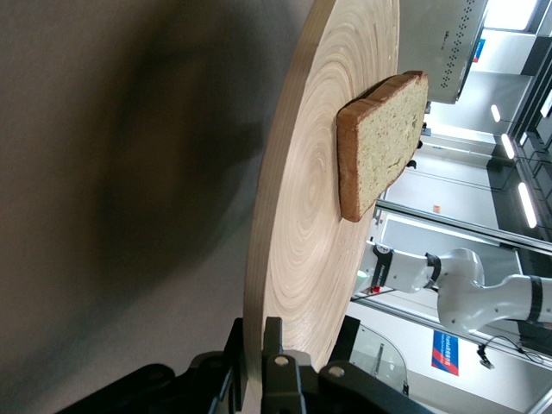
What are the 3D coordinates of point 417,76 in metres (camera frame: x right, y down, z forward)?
(0.111, -0.107, 0.264)

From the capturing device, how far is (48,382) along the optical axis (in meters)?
0.132

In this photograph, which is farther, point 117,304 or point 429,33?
point 429,33

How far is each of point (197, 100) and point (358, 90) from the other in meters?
0.108

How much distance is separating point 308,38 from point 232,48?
0.263 ft

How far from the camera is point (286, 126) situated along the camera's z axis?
4.71 inches

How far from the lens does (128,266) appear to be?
158 mm

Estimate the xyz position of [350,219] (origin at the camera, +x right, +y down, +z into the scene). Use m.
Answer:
(0.057, 0.007, 0.264)

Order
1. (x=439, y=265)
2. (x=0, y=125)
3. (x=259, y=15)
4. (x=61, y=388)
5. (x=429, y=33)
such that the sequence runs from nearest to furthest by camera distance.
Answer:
(x=0, y=125) → (x=61, y=388) → (x=259, y=15) → (x=429, y=33) → (x=439, y=265)

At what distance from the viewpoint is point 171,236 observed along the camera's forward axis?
0.602 ft

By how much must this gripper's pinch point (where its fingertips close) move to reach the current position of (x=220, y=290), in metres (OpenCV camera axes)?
(-0.036, 0.000, 0.099)

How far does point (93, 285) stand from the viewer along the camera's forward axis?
140 mm

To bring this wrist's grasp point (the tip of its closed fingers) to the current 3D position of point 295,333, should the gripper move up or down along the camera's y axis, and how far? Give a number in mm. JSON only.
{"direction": "down", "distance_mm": 21}

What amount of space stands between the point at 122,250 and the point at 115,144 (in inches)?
1.92

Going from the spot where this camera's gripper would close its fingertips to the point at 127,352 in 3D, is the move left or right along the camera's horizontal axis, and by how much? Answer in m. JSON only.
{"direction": "left", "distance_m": 0.069}

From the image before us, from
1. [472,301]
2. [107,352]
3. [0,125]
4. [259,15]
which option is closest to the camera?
[0,125]

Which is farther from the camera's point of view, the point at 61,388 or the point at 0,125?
the point at 61,388

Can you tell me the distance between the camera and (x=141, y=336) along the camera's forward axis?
0.596 feet

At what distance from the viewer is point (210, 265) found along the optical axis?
236 mm

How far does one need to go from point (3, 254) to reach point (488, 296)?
95.2 centimetres

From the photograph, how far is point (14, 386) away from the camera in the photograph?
11.9cm

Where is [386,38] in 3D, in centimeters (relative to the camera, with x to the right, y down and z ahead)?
(7.8, -12.4, 23.9)

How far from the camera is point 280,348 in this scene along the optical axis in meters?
0.132

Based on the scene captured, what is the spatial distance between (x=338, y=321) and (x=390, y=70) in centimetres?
23.4

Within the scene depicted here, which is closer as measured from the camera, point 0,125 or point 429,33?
point 0,125

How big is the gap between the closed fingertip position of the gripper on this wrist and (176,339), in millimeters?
82

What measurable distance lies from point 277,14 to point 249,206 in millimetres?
144
